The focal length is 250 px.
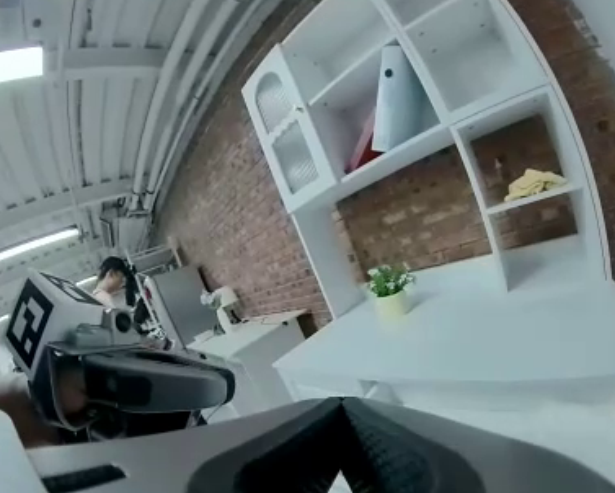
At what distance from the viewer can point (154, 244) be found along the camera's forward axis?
14.241 ft

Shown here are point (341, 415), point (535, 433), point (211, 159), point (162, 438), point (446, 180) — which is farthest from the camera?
point (211, 159)

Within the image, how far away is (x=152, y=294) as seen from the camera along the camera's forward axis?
2.613m

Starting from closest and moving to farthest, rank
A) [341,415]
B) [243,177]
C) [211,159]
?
[341,415] → [243,177] → [211,159]

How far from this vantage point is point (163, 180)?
9.403 ft

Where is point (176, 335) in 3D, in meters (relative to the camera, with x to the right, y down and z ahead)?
(-1.453, 0.928, 2.473)

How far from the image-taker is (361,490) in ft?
0.230

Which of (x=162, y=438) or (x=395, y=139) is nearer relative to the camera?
(x=162, y=438)

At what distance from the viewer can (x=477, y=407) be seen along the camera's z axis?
0.376 m

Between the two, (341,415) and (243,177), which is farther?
(243,177)

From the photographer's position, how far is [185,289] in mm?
2714

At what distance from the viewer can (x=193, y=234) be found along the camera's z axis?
2.815 metres

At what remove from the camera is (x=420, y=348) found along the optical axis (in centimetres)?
53.1

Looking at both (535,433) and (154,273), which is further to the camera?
(154,273)

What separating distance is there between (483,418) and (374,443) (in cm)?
52.4

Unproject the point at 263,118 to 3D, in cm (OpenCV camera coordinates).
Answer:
(-20.6, -57.6, 107.2)

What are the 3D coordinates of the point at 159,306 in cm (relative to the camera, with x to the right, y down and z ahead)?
(-171.3, 63.3, 260.2)

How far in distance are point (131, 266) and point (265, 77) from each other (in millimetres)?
2960

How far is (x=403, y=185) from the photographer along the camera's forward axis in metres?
1.020

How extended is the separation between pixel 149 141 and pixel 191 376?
251.0cm

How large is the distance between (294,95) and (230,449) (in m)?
1.067

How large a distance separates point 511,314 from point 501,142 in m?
0.634

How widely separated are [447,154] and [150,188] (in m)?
3.159
